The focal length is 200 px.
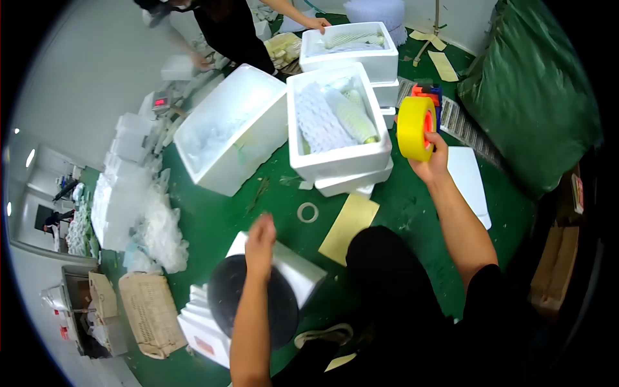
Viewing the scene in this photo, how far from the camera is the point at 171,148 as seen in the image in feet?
4.55

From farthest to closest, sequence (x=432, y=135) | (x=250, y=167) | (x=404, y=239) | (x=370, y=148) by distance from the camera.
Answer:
(x=250, y=167)
(x=404, y=239)
(x=370, y=148)
(x=432, y=135)

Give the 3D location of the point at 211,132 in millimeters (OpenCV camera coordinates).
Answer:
(-565, -363, 1033)

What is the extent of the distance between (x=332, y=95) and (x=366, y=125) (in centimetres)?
15.5

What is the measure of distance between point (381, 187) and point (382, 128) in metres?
0.45

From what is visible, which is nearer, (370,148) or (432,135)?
(432,135)

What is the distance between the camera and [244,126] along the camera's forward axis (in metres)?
0.81

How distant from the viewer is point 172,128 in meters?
1.36

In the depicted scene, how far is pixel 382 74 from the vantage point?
0.59 m

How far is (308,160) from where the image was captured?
49.2 centimetres

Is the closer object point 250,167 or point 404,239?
point 404,239

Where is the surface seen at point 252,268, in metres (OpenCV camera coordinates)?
(-0.115, 0.157, 0.387)

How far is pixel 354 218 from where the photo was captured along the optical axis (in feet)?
2.78

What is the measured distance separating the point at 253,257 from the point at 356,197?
1.836 feet

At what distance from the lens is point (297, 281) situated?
58.6 cm

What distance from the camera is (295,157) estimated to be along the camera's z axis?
19.78 inches

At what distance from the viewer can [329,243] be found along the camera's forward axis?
852mm

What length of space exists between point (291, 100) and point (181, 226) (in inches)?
42.64

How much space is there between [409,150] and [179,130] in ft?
3.73

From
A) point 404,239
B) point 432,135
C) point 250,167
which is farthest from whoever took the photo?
point 250,167

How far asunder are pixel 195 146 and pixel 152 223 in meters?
0.67

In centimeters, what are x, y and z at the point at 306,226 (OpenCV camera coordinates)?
(-0.2, 14.8, 89.3)
